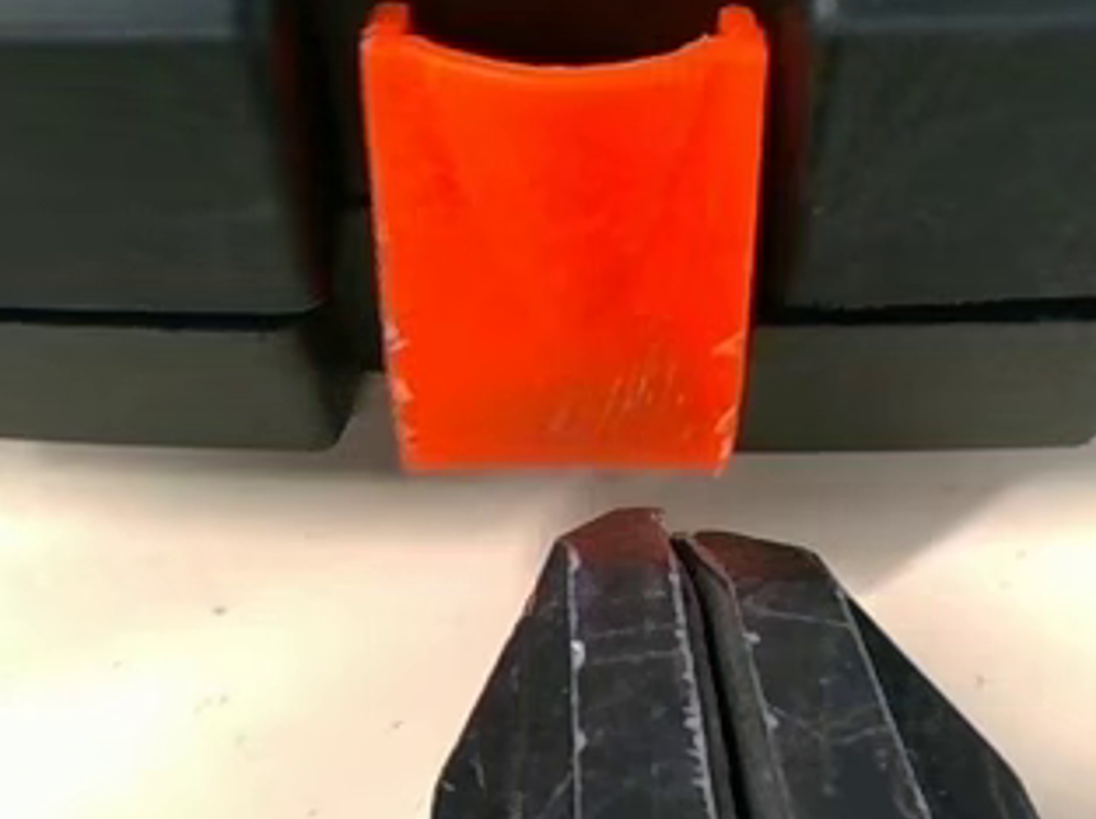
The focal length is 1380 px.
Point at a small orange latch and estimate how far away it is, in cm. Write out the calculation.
Position in the image: (569, 208)
Edge pixels: (381, 236), (756, 240)
Apparent span = √((756 − 381)² + (240 − 236)²) = 375 px
Physical span ≈ 2.4 cm
Depth = focal length × physical span ÷ apparent span = 1380 × 2.4 ÷ 375 = 8.8 cm
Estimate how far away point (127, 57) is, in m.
0.083
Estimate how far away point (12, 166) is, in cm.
9.0
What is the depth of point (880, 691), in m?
0.081
